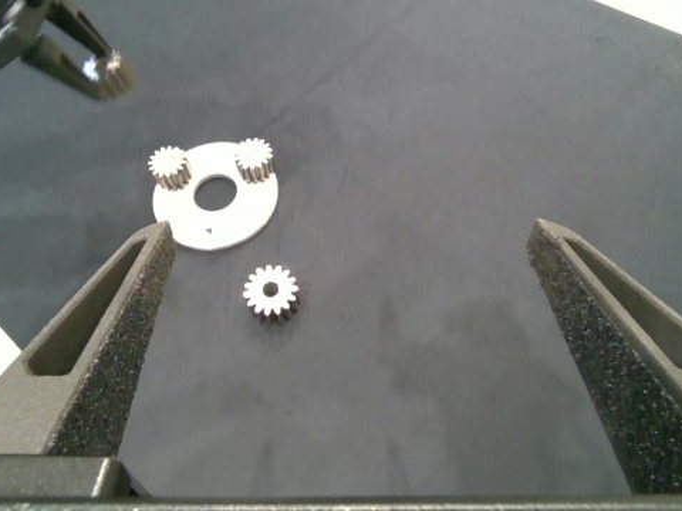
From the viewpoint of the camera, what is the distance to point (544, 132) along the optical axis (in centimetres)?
54.3

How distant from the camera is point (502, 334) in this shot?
17.37 inches

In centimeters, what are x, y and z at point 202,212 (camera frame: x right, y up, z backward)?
(-14.9, 4.7, -48.6)

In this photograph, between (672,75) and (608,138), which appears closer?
(608,138)

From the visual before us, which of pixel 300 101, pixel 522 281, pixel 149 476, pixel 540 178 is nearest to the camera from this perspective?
pixel 149 476

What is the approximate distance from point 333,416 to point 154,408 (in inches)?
6.41

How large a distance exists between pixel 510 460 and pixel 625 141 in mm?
377

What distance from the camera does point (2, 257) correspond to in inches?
18.57

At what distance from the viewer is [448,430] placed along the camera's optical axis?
0.404 metres

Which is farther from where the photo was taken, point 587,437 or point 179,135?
point 179,135

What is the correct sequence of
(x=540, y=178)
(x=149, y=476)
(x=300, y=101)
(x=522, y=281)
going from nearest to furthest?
(x=149, y=476)
(x=522, y=281)
(x=540, y=178)
(x=300, y=101)

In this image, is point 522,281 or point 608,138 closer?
point 522,281

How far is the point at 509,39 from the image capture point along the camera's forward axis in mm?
610

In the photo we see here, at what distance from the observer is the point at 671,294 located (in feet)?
1.506

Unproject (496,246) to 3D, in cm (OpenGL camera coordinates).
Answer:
(15.7, 0.9, -48.0)

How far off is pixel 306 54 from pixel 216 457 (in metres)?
0.489

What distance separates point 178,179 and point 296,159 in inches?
5.23

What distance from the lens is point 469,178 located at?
51.6cm

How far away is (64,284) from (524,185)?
499 millimetres

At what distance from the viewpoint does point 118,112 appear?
0.558 meters

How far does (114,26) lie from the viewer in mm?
628

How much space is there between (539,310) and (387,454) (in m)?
0.198

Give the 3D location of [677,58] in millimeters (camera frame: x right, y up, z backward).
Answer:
(410, 242, -593)
